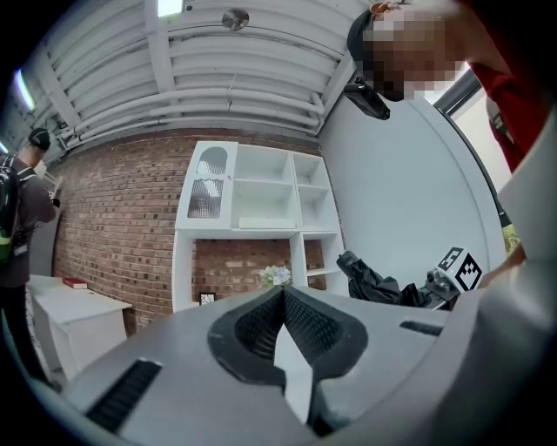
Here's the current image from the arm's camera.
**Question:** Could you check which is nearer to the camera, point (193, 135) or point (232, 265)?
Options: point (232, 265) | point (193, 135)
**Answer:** point (232, 265)

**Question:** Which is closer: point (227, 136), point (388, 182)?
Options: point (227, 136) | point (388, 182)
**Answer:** point (388, 182)

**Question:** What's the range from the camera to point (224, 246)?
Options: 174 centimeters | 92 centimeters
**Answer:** 92 centimeters

